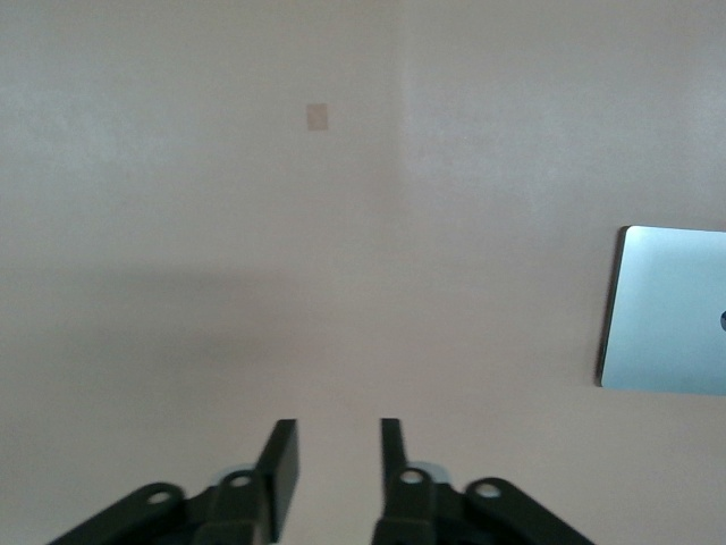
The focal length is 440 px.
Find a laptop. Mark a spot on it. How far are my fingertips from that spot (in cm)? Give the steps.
Where the fingertips would meet: pixel (338, 443), depth ≈ 16.4 cm
Laptop: pixel (664, 337), depth ≈ 55.8 cm
Ahead = object depth - fingertip depth = 55.8 - 16.4 = 39.4 cm
Right of the fingertips ≈ 39.1 cm
Down from the fingertips ≈ 1.5 cm
Straight-line distance = sqrt(ahead^2 + right^2 + down^2) = sqrt(39.4^2 + 39.1^2 + 1.5^2) = 55.5 cm
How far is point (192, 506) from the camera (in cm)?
11.4
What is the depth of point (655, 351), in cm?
56.1
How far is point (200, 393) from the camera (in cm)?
56.4
